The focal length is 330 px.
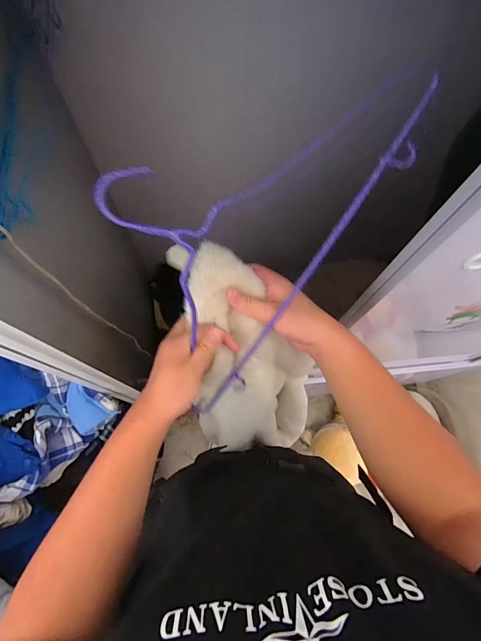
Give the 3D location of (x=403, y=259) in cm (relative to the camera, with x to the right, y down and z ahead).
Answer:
(19.9, -7.4, 40.6)

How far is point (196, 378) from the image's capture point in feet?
1.269

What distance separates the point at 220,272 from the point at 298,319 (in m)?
0.112

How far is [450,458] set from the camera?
348 mm

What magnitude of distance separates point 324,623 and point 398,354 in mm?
1318

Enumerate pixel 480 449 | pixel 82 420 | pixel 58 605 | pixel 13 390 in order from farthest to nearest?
pixel 480 449 → pixel 82 420 → pixel 13 390 → pixel 58 605

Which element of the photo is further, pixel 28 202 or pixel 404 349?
pixel 404 349

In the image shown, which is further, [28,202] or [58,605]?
[28,202]

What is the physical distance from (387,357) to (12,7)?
1.413 meters

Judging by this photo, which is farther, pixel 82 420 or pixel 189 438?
pixel 189 438

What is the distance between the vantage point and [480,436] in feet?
3.999

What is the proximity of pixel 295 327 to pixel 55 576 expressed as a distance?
13.77 inches

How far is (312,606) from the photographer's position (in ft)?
0.742

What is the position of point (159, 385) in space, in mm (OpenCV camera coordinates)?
(-95, 76, 391)

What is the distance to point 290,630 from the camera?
21.6 centimetres

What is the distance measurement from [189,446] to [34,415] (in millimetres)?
742

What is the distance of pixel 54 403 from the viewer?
2.449 ft

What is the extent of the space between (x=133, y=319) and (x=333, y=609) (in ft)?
2.090

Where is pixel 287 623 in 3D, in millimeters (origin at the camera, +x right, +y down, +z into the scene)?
(30, 197, 217)

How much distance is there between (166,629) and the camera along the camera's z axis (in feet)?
0.705

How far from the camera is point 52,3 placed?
0.473 m

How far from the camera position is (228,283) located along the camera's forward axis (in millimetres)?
408

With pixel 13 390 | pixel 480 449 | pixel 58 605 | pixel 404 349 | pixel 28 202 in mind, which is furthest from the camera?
pixel 404 349
